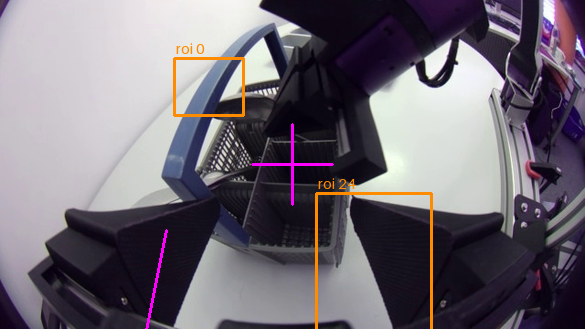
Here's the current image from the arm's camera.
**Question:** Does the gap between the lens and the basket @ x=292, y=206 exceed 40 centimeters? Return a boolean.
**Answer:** false

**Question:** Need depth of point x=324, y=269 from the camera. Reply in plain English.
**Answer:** Close to 22.1 centimeters.

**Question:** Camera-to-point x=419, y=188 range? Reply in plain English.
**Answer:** Point x=419, y=188 sits about 24.8 centimeters away.

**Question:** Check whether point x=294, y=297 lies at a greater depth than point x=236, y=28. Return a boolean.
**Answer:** false

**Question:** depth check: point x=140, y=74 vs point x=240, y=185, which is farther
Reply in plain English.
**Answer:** Point x=140, y=74 is the farther one.

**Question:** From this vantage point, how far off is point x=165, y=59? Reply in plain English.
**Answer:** Close to 56.5 centimeters.

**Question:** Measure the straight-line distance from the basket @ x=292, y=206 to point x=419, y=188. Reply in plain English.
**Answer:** About 18.6 centimeters apart.

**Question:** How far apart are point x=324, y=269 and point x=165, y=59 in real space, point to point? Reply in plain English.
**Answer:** They're about 71.6 centimeters apart.

